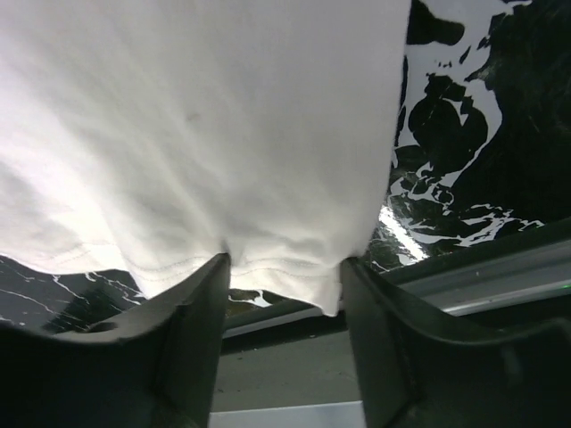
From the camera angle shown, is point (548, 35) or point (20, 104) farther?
point (20, 104)

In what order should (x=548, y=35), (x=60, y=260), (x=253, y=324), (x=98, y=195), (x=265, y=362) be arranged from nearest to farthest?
(x=548, y=35), (x=98, y=195), (x=60, y=260), (x=253, y=324), (x=265, y=362)

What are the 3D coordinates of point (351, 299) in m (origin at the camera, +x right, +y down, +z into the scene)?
(0.023, 0.030, 0.130)

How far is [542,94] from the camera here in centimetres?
9.1

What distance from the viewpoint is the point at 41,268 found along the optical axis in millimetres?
167

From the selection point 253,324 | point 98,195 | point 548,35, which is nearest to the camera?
point 548,35

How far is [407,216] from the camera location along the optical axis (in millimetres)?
130

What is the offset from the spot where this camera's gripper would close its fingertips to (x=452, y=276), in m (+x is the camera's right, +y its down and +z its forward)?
(0.079, 0.008, 0.014)

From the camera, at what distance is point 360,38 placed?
84 mm

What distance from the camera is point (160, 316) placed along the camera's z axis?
83 millimetres

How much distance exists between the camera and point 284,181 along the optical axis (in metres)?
0.117

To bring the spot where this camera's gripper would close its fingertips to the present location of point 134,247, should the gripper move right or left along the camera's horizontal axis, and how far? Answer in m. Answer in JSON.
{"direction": "left", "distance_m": 0.062}

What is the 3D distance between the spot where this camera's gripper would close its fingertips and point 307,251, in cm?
1.5

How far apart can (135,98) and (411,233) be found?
10.8cm

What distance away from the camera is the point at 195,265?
151 mm

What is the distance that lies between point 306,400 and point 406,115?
30.6 cm

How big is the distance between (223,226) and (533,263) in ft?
0.433

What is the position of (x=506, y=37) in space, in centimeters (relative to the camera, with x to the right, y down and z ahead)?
(5.1, -4.3, 8.2)

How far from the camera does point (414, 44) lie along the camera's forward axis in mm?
85

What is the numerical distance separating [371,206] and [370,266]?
0.137 ft

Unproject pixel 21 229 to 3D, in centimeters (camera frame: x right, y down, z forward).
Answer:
(-11.3, 0.5, 14.6)

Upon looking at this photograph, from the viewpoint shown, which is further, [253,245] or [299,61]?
[253,245]

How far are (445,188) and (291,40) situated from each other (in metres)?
0.070

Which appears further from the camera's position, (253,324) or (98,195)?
(253,324)

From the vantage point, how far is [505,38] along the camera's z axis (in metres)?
0.082

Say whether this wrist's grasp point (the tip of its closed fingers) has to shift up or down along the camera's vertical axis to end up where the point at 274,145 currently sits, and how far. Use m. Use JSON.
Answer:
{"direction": "up", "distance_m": 0.042}

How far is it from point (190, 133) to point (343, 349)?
7.02 inches
